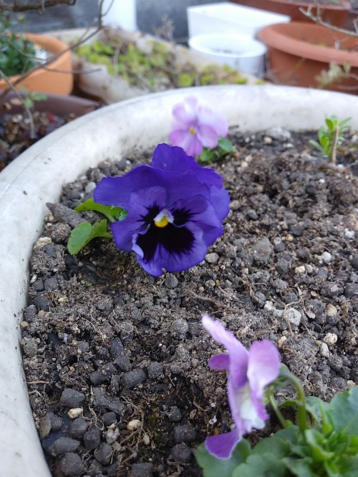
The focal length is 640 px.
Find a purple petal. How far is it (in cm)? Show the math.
Pixel: (262, 371)
Edge pixels: (258, 415), (265, 339)
Apparent span = sqrt((265 - 258)^2 + (415 - 339)^2) = 76 px
Real span ≈ 2.4 cm
Distance from the camera = focal length * real span / apparent span = 640 * 2.4 / 76 = 20.2 cm
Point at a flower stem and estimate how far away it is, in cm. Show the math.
Pixel: (299, 400)
Edge pixels: (288, 371), (305, 429)
Apparent span = sqrt((305 - 288)^2 + (429 - 371)^2) = 60 px
Real span ≈ 2.0 cm
Distance from the camera = focal length * real span / apparent span = 640 * 2.0 / 60 = 21.3 cm
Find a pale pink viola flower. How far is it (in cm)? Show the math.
Pixel: (241, 383)
Edge pixels: (228, 456), (243, 345)
Apparent span = sqrt((243 - 228)^2 + (456 - 345)^2) = 112 px
Real span ≈ 3.6 cm
Distance from the camera = focal length * real span / apparent span = 640 * 3.6 / 112 = 20.6 cm
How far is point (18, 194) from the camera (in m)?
0.30
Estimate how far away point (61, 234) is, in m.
0.31
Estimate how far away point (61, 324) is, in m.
0.27
